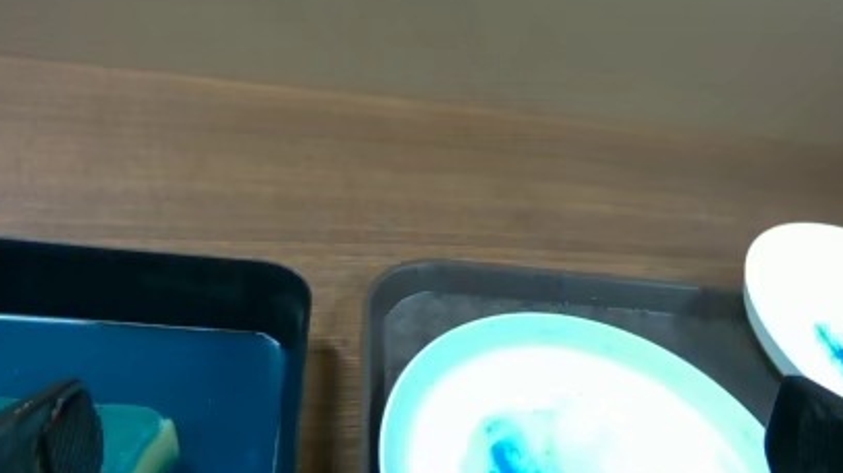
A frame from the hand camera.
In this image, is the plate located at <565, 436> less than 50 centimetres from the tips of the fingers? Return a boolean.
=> true
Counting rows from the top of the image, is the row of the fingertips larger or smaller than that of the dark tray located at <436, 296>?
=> The row number is larger for the fingertips.
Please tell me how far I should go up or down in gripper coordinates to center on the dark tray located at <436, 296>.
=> For the arm to point straight at the dark tray located at <436, 296>, its up/down shift in the gripper's own frame is 157 millimetres down.
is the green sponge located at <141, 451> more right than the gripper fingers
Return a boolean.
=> false
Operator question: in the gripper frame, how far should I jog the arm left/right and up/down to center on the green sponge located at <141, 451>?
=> The gripper should go 103 millimetres left and 117 millimetres down.
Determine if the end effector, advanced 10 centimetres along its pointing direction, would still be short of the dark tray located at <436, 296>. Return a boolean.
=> true
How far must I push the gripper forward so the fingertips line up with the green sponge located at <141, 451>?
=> 97 millimetres from the fingertips.
